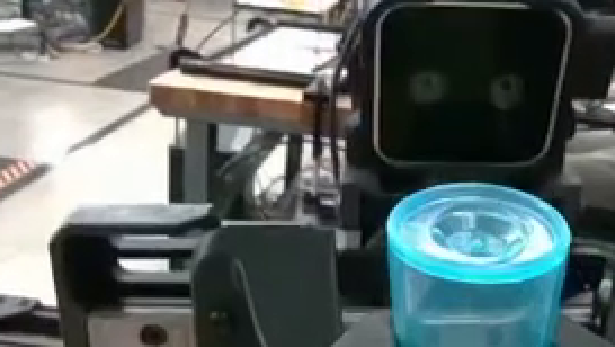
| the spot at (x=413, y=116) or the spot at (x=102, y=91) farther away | spot at (x=102, y=91) |
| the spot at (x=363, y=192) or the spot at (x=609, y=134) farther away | spot at (x=609, y=134) |
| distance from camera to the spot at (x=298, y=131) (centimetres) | 153 |
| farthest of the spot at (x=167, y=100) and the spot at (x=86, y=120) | spot at (x=86, y=120) |
